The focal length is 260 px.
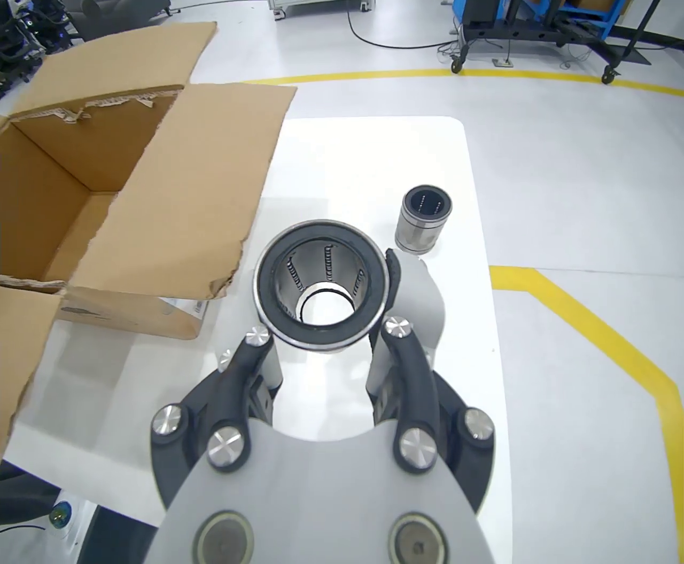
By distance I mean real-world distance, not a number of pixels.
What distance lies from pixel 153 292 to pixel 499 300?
1.027 m

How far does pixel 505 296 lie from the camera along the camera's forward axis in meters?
0.888

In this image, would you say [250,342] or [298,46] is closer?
[250,342]

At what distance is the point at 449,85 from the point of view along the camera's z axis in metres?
1.498

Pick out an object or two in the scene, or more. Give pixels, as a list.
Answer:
- metal cylinder bearing (321, 284)

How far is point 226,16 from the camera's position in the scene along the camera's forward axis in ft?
8.814

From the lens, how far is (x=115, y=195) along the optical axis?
16.48 inches

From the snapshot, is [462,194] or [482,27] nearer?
[462,194]

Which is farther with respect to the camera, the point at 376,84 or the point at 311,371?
the point at 376,84

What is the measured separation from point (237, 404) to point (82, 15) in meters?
4.709

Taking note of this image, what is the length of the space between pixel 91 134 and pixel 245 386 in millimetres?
438

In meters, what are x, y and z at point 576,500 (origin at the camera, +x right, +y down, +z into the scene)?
(0.679, 0.631, 0.586)

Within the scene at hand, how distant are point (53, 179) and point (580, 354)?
138.0cm

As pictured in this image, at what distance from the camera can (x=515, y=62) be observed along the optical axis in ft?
5.013

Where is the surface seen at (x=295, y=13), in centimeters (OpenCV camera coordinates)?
(-34.0, -258.4, 240.0)

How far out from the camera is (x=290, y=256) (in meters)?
0.103

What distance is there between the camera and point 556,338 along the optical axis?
0.794 m

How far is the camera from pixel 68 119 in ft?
0.959
